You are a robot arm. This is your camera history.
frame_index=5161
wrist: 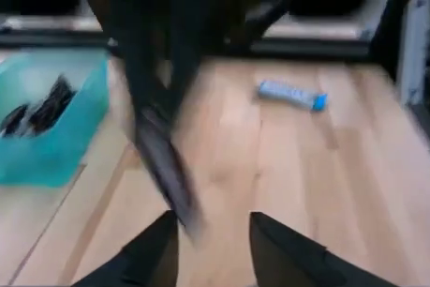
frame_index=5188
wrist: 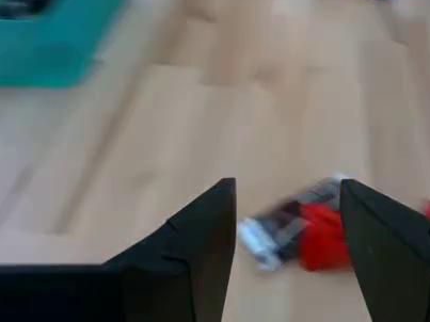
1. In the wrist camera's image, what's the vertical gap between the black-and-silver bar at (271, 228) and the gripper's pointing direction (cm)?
6.1 down
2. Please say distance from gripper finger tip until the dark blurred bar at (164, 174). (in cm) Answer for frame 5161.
2.6
